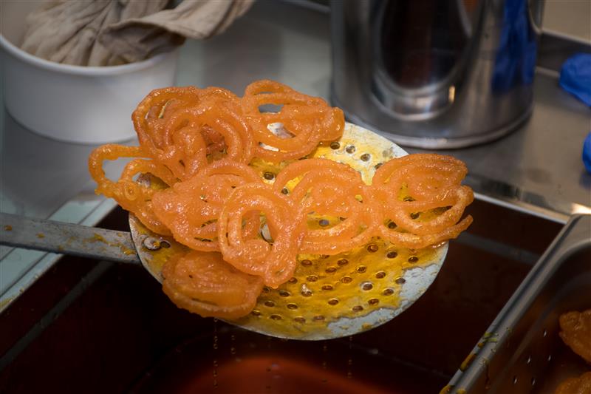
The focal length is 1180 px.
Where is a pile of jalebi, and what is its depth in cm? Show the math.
Position in the image: (251, 205)
Edges: (94, 178), (464, 208)
Span in the image = sqrt((464 - 94)^2 + (208 - 178)^2) = 371 px
Physical span ≈ 22.6 cm
Depth = focal length * physical span / span in the image = 1180 * 22.6 / 371 = 71.9 cm
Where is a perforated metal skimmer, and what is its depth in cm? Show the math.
Position in the image: (329, 276)
Edges: (160, 281), (446, 250)
Span in the image = sqrt((446 - 160)^2 + (281 - 250)^2) = 288 px
Physical span ≈ 16.9 cm
Depth = focal length * physical span / span in the image = 1180 * 16.9 / 288 = 69.2 cm
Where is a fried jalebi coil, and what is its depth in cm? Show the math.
Position in the image: (191, 127)
Edges: (134, 123), (250, 133)
Span in the image = sqrt((250 - 134)^2 + (133 - 123)^2) = 116 px
Physical span ≈ 7.3 cm
Depth = focal length * physical span / span in the image = 1180 * 7.3 / 116 = 74.3 cm
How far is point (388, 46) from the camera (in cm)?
84.5
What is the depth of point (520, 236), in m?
0.866
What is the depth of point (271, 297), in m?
0.693
